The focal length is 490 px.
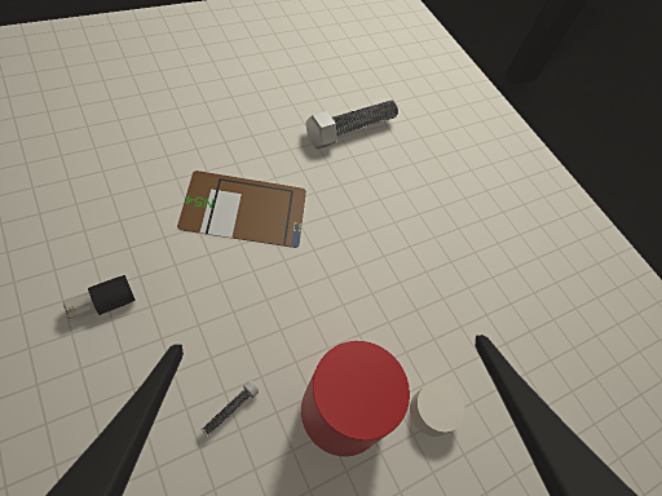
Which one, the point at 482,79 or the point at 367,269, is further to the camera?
the point at 482,79

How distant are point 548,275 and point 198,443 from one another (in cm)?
27.6

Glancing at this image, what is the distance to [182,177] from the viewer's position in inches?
14.37

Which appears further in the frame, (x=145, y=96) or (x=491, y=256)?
(x=145, y=96)

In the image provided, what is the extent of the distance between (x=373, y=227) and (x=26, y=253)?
0.23 metres

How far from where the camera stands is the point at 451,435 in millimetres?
300

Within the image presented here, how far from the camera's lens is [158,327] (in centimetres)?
30.4

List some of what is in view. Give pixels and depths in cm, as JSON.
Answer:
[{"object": "card", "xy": [243, 209], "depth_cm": 35.8}, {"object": "cap", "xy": [437, 408], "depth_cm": 29.1}, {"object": "bolt", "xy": [232, 407], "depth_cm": 28.1}, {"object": "plug", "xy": [100, 299], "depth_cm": 29.3}, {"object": "cylinder", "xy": [354, 398], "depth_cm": 25.0}]

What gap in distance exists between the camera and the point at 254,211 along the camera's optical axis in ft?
1.18

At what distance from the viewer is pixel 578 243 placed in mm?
398

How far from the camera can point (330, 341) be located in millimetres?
318

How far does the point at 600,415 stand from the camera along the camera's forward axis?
1.062ft

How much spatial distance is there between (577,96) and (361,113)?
151.7 cm

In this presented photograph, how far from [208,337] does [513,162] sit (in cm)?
30.1

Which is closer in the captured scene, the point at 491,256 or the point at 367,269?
the point at 367,269

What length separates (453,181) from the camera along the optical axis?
1.344 feet

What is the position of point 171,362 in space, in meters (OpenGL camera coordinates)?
(-0.042, -0.030, -0.129)

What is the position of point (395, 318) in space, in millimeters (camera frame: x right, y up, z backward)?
(44, -48, -335)
